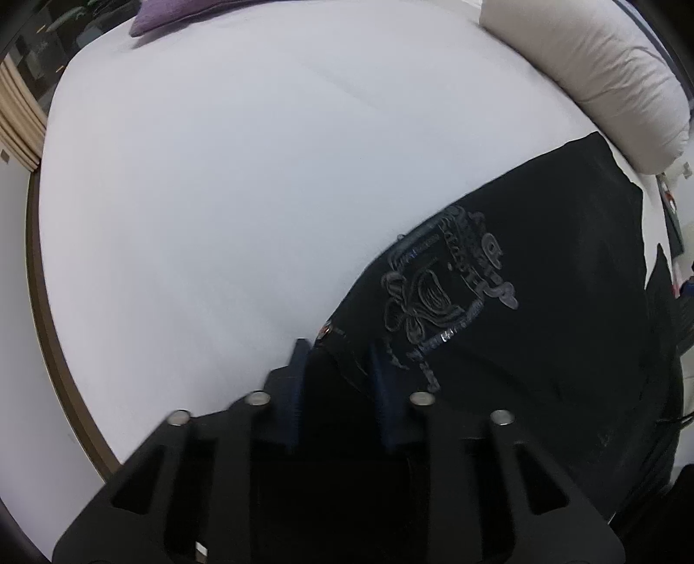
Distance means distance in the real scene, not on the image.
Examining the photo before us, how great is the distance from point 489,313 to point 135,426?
23.9 cm

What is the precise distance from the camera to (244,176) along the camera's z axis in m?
0.161

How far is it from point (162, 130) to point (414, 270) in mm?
240

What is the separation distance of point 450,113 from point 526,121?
0.136 meters

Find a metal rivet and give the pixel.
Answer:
(323, 332)

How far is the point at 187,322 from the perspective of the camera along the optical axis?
0.133m

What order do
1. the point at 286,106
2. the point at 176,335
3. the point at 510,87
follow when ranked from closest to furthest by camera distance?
the point at 176,335
the point at 286,106
the point at 510,87

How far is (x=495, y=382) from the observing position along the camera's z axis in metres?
0.140

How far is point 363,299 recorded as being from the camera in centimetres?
14.6

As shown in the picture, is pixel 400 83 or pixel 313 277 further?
pixel 400 83

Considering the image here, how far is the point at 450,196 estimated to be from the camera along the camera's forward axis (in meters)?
0.174

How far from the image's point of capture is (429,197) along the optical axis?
0.561 feet

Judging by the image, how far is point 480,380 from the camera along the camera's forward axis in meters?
0.139

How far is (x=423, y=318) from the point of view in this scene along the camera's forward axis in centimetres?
14.6

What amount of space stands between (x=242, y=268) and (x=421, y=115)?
197 mm

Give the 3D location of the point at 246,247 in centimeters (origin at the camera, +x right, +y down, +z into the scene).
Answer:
(-5.5, -2.0, 14.8)

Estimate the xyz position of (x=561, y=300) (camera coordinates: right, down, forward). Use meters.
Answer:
(0.177, 0.015, 0.158)

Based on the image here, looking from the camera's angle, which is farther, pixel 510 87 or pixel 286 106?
pixel 510 87
